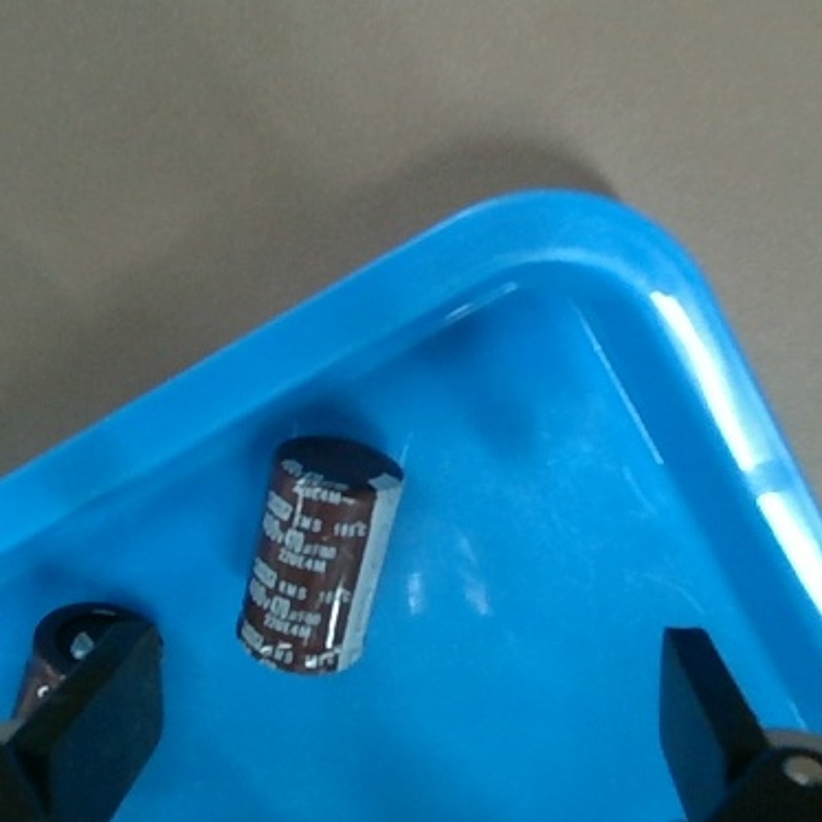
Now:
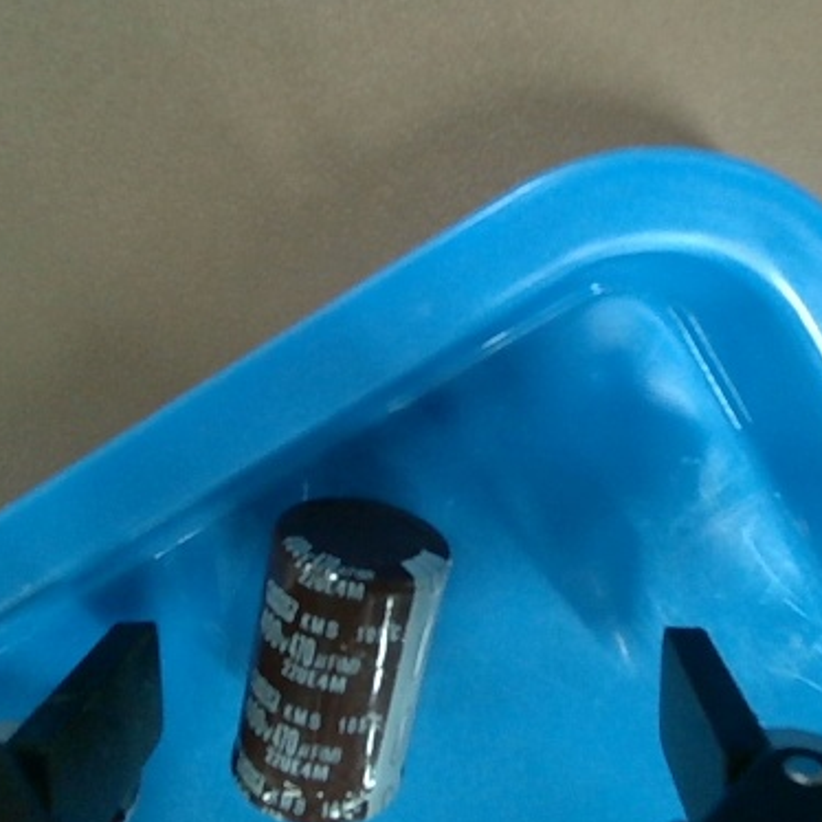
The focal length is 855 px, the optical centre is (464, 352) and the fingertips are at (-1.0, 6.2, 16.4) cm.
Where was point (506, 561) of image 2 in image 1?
[447, 484]
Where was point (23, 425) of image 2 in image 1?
[78, 375]
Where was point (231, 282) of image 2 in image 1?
[243, 271]
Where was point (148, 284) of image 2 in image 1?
[180, 270]
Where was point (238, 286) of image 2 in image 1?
[248, 275]
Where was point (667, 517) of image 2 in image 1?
[568, 457]
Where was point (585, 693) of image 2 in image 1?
[505, 586]
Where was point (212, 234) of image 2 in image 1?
[230, 234]
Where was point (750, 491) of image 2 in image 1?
[631, 440]
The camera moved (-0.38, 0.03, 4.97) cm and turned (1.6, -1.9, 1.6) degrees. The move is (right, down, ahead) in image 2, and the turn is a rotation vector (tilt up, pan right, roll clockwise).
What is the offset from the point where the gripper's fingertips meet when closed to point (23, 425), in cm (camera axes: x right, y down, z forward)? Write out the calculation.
Match in image 1: (78, 375)
Lens distortion: small
Corrected for the turn = (78, 375) rotated by (-1.6, 1.9, -1.6) degrees = (112, 409)
Parallax in x = 112 - 23 = 89 px
Pixels from centre = 112 - 464 = -352 px
Depth = (focal length * move right - pixels from centre * move ahead) / parallax = (855 * (-0.38) - (-352) * 4.97) / 89 = (-324.9 - (-1749.44)) / 89 = 1424.54 / 89 = 16.0 cm
Right of the camera = (x - centre x) * depth / focal length = (23 - 464) * 16.0 / 855 = -8.3 cm
Down from the camera = (y - centre y) * depth / focal length = (425 - 352) * 16.0 / 855 = 1.4 cm
From the fingertips = (right, down, depth) - fingertips = (-8.3, 1.4, 16.0) - (-1.0, 6.2, 16.4) = (-7.3, -4.8, -0.4) cm
Would closing now pinch that exact spot? no
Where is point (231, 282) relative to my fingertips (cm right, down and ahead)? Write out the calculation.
Match in image 1: (243, 271)
Lens distortion: small
Corrected for the turn = (243, 271) rotated by (-1.6, 1.9, -1.6) degrees = (272, 301)
Parallax in x = 272 - 231 = 41 px
Pixels from centre = 272 - 464 = -192 px
Depth = (focal length * move right - pixels from centre * move ahead) / parallax = (855 * (-0.38) - (-192) * 4.97) / 41 = (-324.9 - (-954.24)) / 41 = 629.34 / 41 = 15.3 cm
Right of the camera = (x - centre x) * depth / focal length = (231 - 464) * 15.3 / 855 = -4.2 cm
Down from the camera = (y - centre y) * depth / focal length = (282 - 352) * 15.3 / 855 = -1.3 cm
From the fingertips = (right, down, depth) - fingertips = (-4.2, -1.3, 15.3) - (-1.0, 6.2, 16.4) = (-3.2, -7.5, -1.1) cm
Would closing now pinch that exact spot? no
